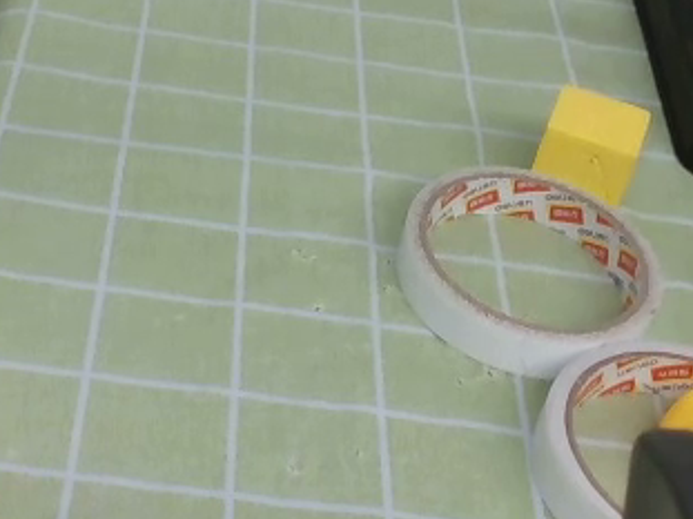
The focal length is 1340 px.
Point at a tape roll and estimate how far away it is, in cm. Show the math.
Location: (515, 346)
Edges: (408, 215), (642, 332)
Apparent span = sqrt((642 - 408)**2 + (332 - 215)**2) = 262 px
Real span ~ 9.0 cm
Depth = focal length * real span / apparent span = 1340 * 9.0 / 262 = 46.0 cm
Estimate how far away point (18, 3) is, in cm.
59.9
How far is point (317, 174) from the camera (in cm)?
53.2
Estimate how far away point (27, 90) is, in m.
0.550
